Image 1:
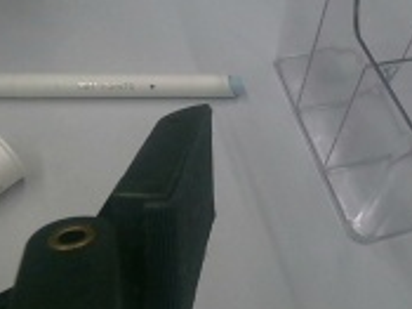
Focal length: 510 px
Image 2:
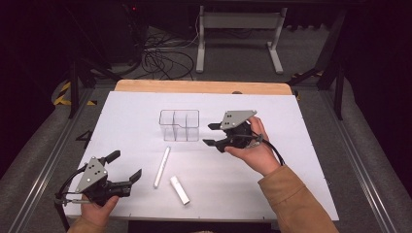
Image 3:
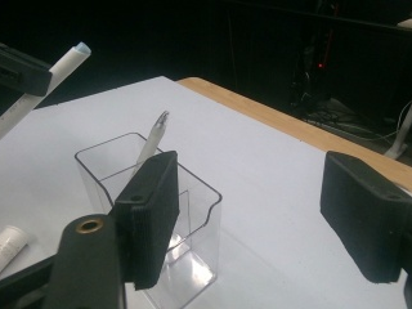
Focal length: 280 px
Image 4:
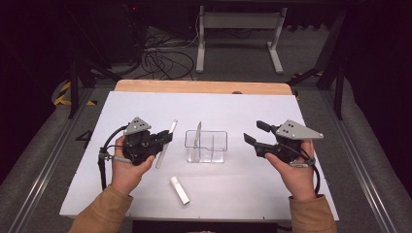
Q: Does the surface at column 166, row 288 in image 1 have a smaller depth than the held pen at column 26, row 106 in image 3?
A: yes
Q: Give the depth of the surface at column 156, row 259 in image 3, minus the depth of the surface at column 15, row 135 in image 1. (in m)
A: -0.190
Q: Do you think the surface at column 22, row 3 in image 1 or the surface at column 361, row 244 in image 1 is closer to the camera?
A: surface at column 361, row 244 in image 1
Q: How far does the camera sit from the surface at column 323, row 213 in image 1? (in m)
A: 0.252
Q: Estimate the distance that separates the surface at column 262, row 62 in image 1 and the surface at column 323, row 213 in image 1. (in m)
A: 0.105
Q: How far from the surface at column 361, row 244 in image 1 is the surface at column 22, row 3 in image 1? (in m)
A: 0.242
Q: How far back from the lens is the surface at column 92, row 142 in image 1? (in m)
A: 0.267
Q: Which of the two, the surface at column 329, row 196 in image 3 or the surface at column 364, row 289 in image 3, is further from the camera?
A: surface at column 364, row 289 in image 3
